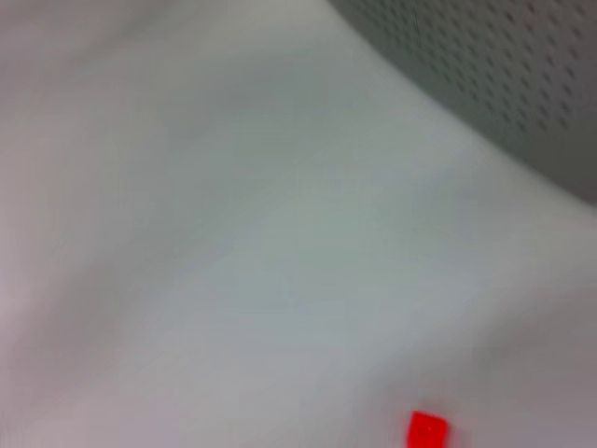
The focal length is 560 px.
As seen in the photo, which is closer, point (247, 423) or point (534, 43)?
point (534, 43)

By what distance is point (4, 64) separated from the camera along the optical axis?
479 millimetres

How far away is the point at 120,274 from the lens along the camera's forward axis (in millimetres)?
340

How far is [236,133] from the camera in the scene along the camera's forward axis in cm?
36.7

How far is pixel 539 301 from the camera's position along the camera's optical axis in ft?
0.863

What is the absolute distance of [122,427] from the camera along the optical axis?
29.3 centimetres

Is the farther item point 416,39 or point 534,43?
point 416,39

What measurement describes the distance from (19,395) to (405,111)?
27.5 cm

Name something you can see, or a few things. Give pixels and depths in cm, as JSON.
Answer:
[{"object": "block", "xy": [427, 431], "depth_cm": 24.4}]

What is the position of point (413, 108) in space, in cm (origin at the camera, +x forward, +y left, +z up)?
(33.5, -6.5, 7.0)

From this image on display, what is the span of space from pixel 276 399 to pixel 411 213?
11.9cm

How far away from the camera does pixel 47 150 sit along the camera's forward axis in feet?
1.351

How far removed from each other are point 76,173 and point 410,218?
23.4 centimetres

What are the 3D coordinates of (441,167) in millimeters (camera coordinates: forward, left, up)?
(311, -76, 33)

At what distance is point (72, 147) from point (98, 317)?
14.0cm

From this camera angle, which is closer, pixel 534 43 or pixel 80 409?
pixel 534 43

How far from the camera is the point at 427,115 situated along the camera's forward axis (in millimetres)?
330

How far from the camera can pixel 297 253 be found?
1.022 feet
